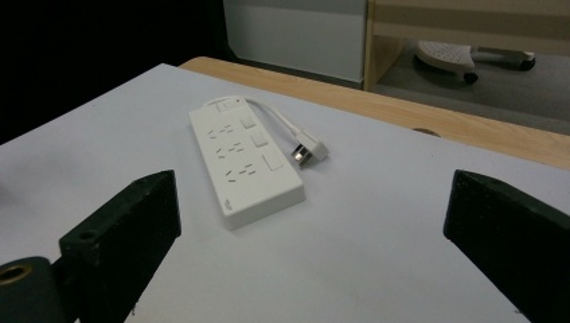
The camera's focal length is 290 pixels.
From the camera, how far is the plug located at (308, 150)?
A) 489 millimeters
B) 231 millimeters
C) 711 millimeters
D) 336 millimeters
D
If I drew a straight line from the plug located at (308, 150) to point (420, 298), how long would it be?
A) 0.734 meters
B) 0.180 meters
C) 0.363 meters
B
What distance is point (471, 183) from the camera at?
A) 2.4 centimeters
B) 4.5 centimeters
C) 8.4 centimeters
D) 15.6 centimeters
C
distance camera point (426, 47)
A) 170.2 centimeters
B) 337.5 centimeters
A
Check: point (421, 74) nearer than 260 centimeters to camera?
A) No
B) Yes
B
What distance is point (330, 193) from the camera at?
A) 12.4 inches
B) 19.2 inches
A
